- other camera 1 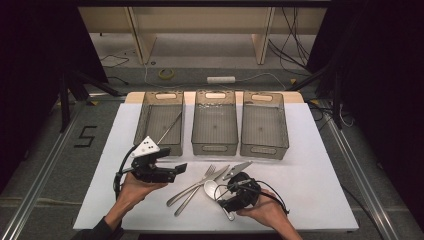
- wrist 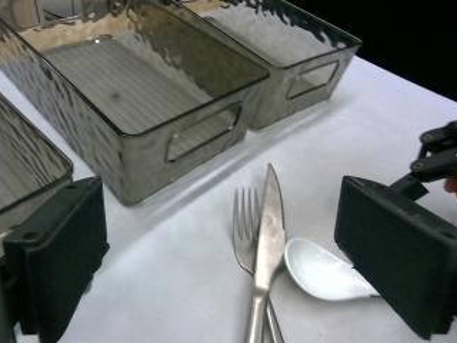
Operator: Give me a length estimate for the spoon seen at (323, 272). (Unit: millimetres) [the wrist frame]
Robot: ~63 mm
